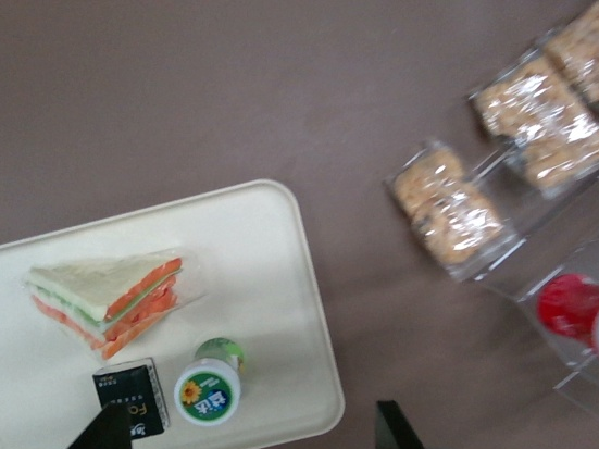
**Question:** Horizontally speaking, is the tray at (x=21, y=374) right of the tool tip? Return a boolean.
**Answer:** false

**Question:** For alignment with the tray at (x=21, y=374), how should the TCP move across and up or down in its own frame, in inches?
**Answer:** You'd move 10.5 in to the left and 4.0 in down.

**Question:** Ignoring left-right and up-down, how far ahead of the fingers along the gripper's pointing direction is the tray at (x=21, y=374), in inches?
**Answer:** Roughly 10.5 in ahead of the tips.

